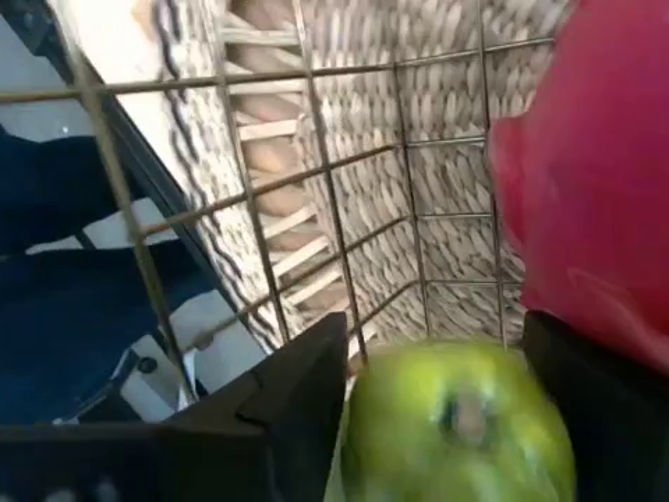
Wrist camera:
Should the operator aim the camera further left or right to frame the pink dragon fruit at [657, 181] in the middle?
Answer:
Right
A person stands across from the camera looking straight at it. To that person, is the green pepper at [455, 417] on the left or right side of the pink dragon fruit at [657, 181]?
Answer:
Right
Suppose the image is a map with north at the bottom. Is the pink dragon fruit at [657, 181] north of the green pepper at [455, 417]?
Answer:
No
